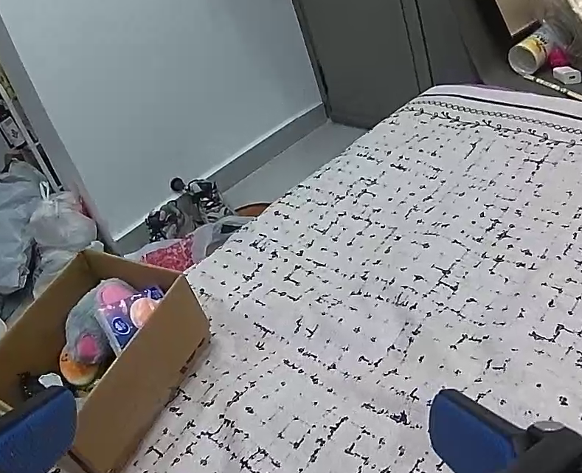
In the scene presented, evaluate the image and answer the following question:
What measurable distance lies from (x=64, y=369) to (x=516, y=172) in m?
0.582

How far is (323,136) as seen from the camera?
1.949 meters

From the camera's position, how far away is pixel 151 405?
0.495 metres

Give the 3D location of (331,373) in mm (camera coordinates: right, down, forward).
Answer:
(38, 124, 492)

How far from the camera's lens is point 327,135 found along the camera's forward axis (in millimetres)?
1941

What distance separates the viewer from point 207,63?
165.1 centimetres

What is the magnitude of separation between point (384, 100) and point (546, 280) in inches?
54.80

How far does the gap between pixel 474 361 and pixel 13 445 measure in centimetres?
41.2

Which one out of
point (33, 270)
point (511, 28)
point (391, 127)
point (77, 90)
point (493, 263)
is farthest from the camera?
point (33, 270)

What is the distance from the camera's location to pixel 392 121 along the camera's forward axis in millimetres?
840

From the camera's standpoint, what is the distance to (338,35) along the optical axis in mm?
1761

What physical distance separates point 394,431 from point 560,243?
0.267 meters

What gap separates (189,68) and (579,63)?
3.718 ft

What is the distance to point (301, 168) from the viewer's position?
1816 millimetres

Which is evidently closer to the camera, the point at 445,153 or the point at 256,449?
the point at 256,449

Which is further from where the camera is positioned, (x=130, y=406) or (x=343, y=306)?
(x=343, y=306)

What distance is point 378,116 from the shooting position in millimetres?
1849

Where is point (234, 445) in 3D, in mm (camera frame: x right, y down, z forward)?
(-48, 181, 454)

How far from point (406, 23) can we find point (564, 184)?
3.519 feet

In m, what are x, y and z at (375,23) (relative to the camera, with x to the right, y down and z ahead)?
(0.266, -0.659, 1.607)

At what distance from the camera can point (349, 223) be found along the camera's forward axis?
66.3 cm

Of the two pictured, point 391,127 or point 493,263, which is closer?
point 493,263

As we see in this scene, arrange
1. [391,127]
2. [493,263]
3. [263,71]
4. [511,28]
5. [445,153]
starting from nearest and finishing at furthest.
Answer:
1. [493,263]
2. [445,153]
3. [391,127]
4. [511,28]
5. [263,71]
